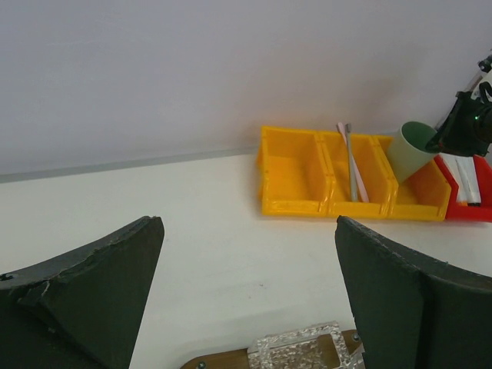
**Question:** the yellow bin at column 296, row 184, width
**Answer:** About 0.127m

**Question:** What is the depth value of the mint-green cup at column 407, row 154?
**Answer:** About 0.582m

